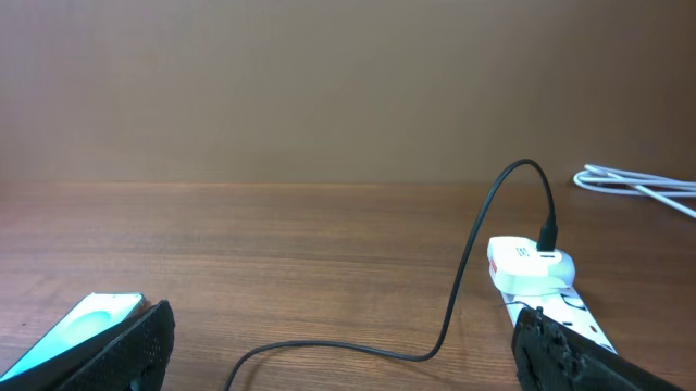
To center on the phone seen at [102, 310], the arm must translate left.
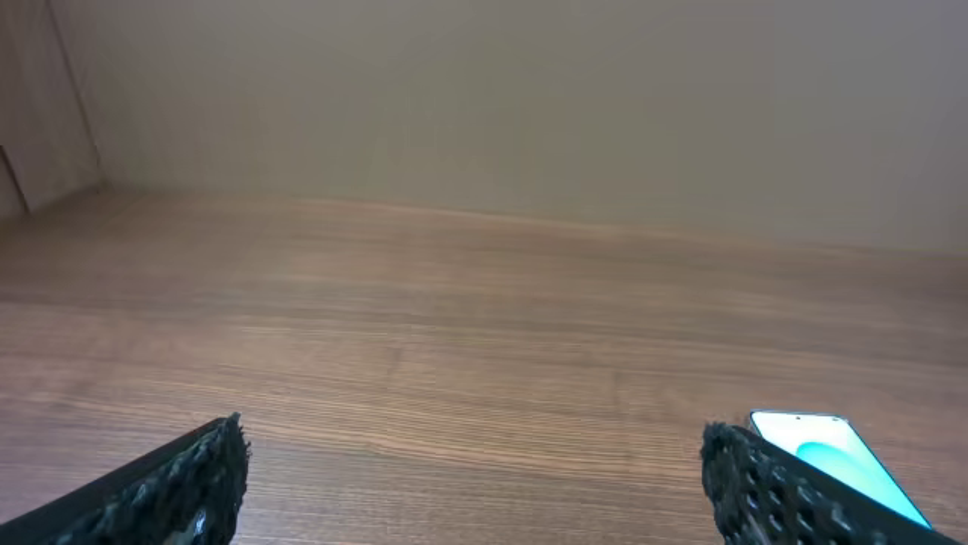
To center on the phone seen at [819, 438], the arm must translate right.
